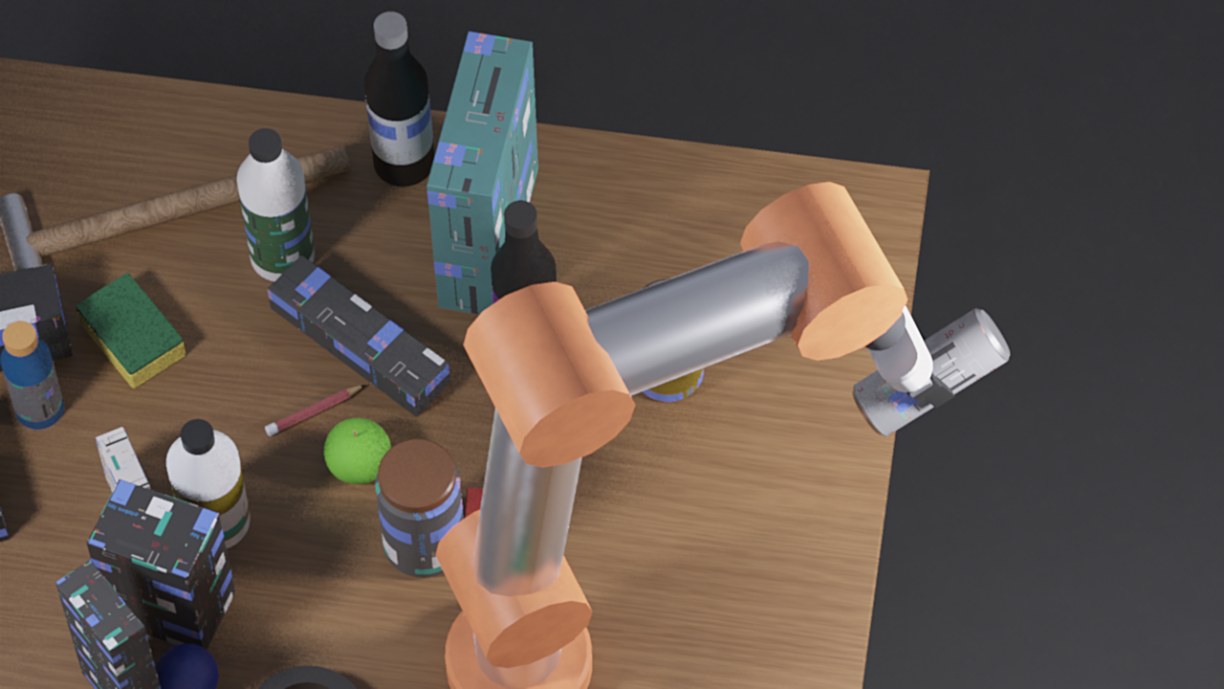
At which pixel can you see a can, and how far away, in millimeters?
[950,364], 3374 millimeters

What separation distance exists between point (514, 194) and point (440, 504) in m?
0.352

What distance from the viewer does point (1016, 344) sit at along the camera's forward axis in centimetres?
445.1

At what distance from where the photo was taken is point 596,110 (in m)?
4.616

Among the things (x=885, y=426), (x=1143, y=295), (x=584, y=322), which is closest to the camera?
(x=584, y=322)

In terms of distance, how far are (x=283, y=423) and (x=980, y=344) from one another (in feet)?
2.252

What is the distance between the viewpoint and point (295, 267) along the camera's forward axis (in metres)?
3.696

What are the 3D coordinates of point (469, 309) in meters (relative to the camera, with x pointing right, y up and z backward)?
(-0.135, 0.033, -3.709)

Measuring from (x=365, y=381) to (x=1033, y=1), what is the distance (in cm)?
132.6

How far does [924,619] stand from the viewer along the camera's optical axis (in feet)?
14.042

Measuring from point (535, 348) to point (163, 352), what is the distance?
0.702m

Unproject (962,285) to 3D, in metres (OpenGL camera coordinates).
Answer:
(0.402, 0.067, -4.491)

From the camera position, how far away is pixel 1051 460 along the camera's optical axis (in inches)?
172.31

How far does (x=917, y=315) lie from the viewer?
4.472 meters

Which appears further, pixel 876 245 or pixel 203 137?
pixel 203 137

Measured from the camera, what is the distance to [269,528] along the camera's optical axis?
3602 millimetres

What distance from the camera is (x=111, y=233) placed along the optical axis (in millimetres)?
3744

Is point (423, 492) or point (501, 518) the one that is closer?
point (501, 518)
